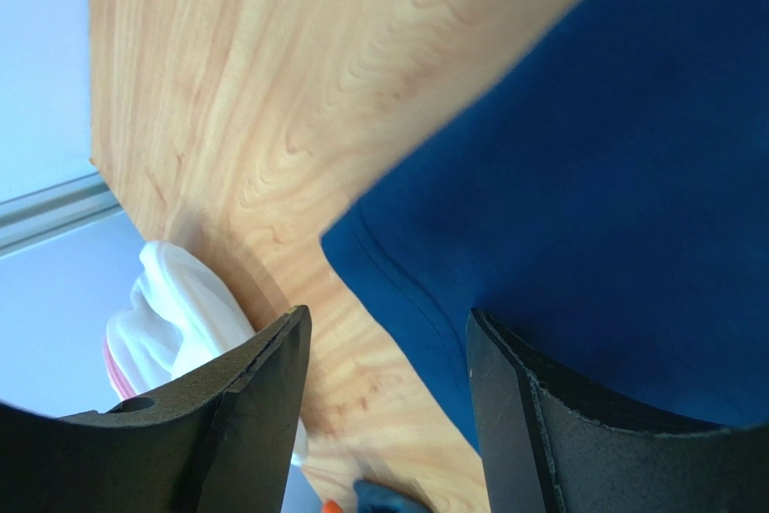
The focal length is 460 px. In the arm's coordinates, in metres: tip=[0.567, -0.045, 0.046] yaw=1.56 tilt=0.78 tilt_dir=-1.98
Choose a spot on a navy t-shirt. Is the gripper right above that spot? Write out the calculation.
Navy t-shirt: at (624, 192)
Where the gripper would land: (428, 291)
Offset right in the image ≈ 0.051 m
Offset up in the image ≈ 0.054 m
Image right, in the arm's axes = (cos(yaw), sin(yaw)) = (cos(1.56), sin(1.56)) = (0.011, 1.000)
Image up, in the arm's axes = (-sin(yaw), cos(yaw)) = (-1.000, 0.011)
Move = offset right × image right + offset up × image up = 0.051 × (0.011, 1.000) + 0.054 × (-1.000, 0.011) = (-0.053, 0.052) m
Goal = tip + move = (0.567, -0.045) + (-0.053, 0.052) = (0.514, 0.007) m
Distance to move = √((-0.053)² + 0.052²) = 0.074 m
Lined up (within 0.02 m)? 0.074 ≥ 0.02, so no
